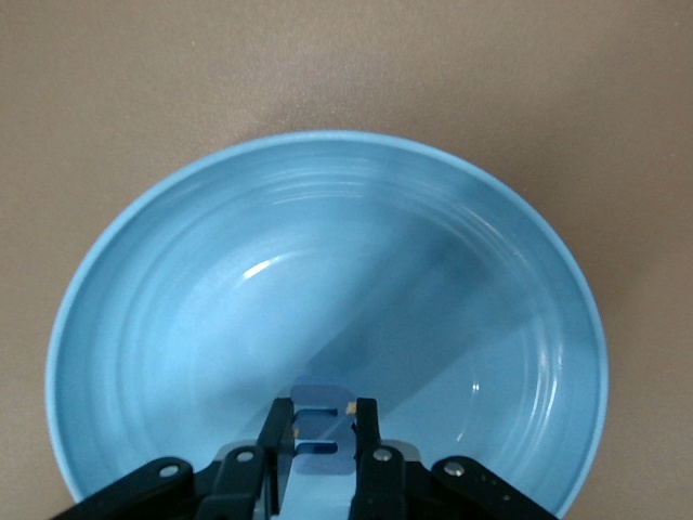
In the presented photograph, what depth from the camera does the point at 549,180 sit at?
16.2cm

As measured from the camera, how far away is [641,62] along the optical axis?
0.15m

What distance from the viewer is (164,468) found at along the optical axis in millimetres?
108

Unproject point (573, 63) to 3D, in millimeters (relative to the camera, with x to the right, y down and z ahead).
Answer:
(83, -74, 154)

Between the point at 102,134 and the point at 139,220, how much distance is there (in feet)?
0.14

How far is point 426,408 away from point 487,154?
0.338 feet

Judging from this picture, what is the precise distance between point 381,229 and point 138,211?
0.267 ft

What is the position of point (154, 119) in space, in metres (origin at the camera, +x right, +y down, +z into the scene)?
(-0.071, -0.052, 0.151)

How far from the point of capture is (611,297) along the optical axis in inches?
6.81

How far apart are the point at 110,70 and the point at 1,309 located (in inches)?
3.98

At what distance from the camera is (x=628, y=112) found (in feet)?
0.52

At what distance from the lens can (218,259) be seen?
15.4 centimetres

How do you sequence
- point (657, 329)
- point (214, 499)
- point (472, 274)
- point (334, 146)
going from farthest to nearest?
point (657, 329) → point (472, 274) → point (334, 146) → point (214, 499)

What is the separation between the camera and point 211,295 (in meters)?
0.16

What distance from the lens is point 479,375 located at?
6.56 inches

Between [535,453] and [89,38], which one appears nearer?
[89,38]

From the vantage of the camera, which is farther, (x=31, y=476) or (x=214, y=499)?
(x=31, y=476)
